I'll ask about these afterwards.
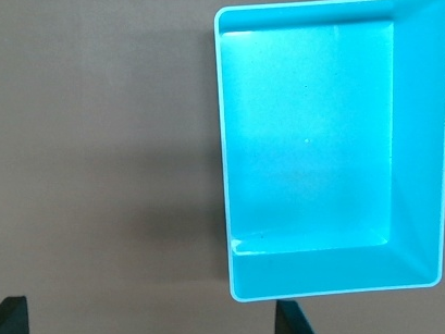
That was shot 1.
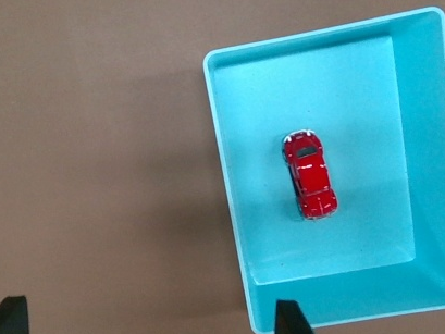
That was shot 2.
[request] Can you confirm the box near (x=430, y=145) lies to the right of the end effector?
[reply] Yep.
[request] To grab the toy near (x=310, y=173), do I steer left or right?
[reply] Right.
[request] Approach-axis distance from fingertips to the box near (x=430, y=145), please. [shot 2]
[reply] Around 310 millimetres.
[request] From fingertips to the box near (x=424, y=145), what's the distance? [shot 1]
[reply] Around 433 millimetres.
